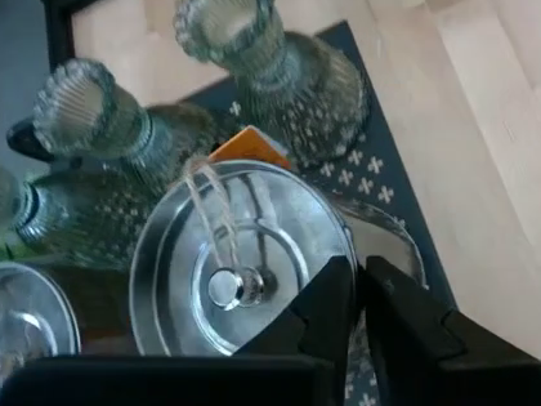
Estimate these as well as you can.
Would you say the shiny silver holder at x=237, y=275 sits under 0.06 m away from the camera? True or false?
false

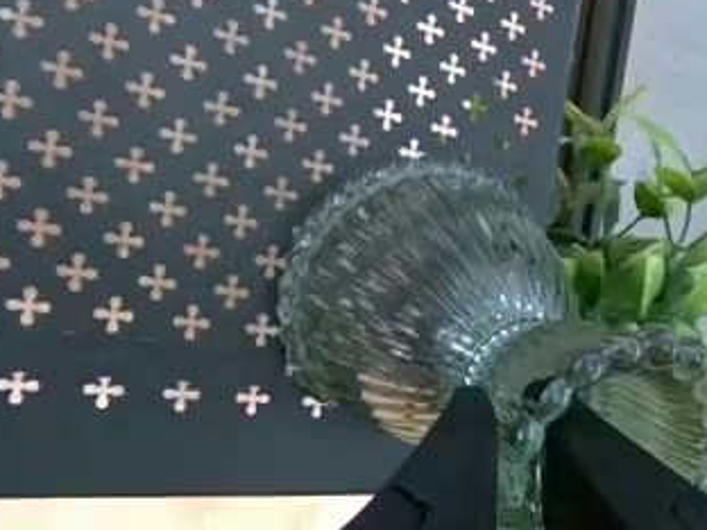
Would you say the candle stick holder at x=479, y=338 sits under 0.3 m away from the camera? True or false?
true

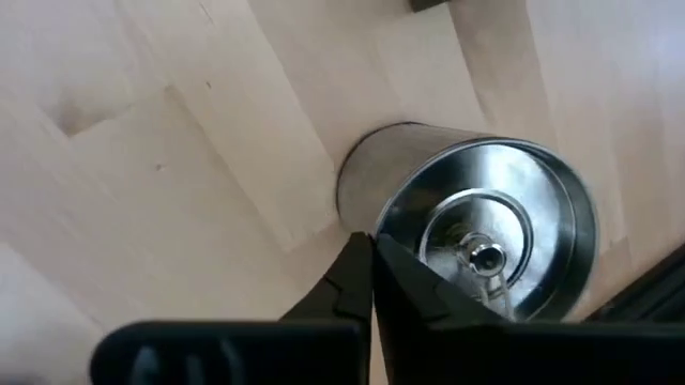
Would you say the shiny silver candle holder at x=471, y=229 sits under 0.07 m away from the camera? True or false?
false

